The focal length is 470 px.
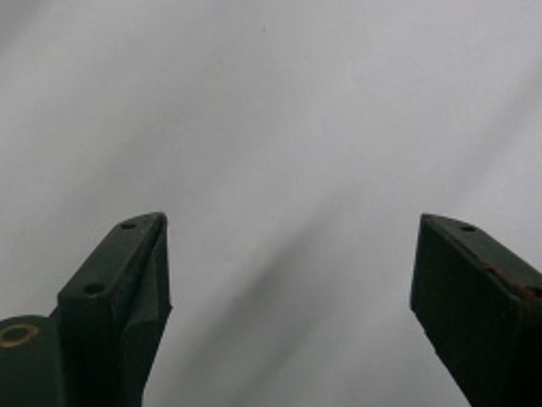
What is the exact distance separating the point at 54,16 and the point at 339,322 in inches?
5.07

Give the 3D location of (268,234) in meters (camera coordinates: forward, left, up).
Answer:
(0.141, 0.001, -0.010)

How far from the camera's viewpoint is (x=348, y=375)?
138 mm

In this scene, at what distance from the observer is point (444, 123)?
145 millimetres

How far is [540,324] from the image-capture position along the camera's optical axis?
69 mm

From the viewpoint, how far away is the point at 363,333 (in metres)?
0.139

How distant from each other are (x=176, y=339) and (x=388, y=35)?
4.45 inches

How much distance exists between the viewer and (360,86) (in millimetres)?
145

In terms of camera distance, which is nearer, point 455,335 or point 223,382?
point 455,335

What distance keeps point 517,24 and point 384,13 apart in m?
0.041

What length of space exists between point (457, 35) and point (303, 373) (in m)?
0.113

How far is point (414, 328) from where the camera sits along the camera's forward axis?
5.51 inches

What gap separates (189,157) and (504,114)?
0.318 ft

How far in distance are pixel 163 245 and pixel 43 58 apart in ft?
0.278

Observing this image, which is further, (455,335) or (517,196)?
(517,196)

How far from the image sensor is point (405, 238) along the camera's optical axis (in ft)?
0.466

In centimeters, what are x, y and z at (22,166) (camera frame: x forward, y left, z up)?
(14.0, 7.7, 1.2)

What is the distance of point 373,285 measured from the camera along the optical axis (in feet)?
0.461

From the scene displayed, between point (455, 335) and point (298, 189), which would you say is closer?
point (455, 335)

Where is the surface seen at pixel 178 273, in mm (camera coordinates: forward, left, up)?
(139, 28, -21)

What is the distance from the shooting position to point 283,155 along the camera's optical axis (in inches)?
5.62
